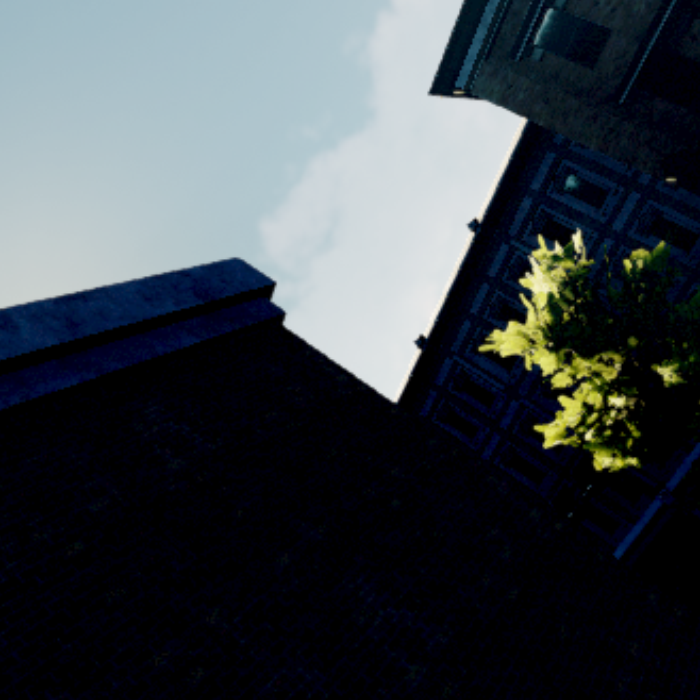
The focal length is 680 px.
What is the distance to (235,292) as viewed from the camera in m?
7.34

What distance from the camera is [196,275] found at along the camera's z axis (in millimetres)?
7369

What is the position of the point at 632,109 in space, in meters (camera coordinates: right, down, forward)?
(7.08, -6.05, 17.17)

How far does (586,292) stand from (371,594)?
14541mm

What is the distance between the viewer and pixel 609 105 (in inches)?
686

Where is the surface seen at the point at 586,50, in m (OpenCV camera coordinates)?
(6.03, -7.70, 17.51)

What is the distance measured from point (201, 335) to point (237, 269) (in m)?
1.36

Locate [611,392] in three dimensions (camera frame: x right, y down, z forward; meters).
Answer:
(6.19, 0.99, 16.26)

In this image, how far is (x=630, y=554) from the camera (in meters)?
24.4

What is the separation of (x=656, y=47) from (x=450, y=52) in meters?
5.22

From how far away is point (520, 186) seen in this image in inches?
913

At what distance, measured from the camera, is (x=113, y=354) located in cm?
600

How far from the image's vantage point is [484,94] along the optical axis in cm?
1886

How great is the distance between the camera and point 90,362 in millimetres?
5790

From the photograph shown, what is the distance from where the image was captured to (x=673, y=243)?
21.3 metres
